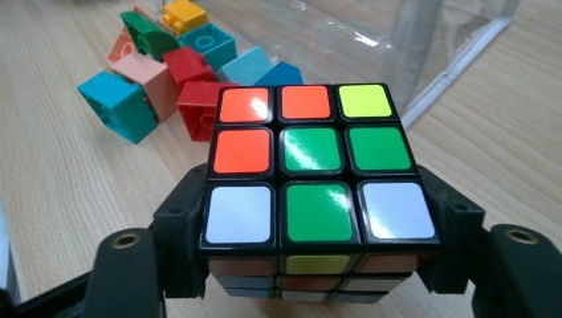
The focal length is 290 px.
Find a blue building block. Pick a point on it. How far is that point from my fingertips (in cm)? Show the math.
Where the fingertips would meet: pixel (303, 181), depth ≈ 11.2 cm
Blue building block: pixel (114, 96), depth ≈ 15.9 cm
Forward = object depth - fingertip depth = 15.9 - 11.2 = 4.7 cm
Right of the fingertips ≈ -10.1 cm
Down from the fingertips ≈ -4.4 cm
Straight-line distance = sqrt(forward^2 + right^2 + down^2) = sqrt(4.7^2 + (-10.1)^2 + (-4.4)^2) = 12.0 cm
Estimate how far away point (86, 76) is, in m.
0.220
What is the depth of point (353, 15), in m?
0.260
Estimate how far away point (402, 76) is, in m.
0.133
